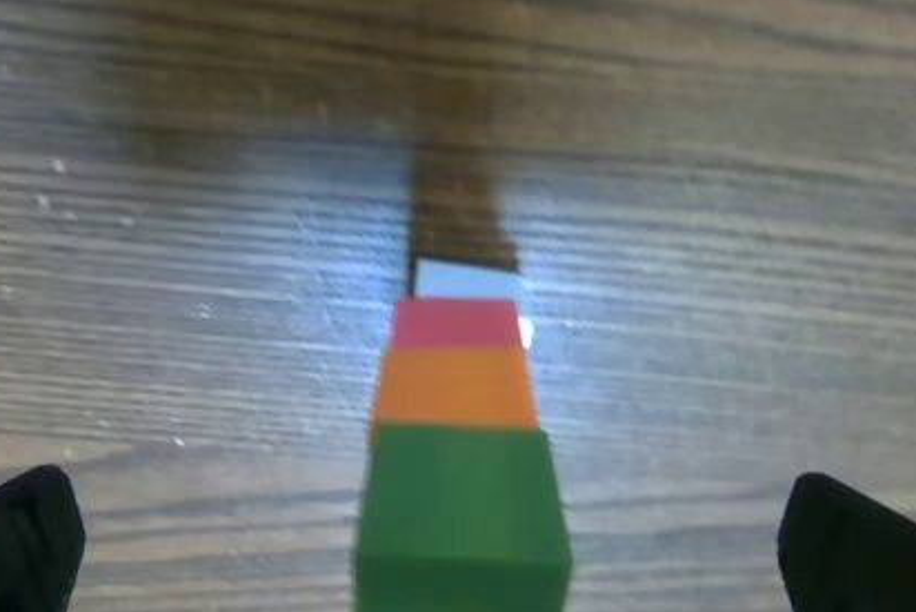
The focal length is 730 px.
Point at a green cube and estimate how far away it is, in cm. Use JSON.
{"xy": [461, 550], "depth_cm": 8.4}
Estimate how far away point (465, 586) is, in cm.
8.4
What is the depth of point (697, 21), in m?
0.16
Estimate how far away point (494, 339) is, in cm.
13.3
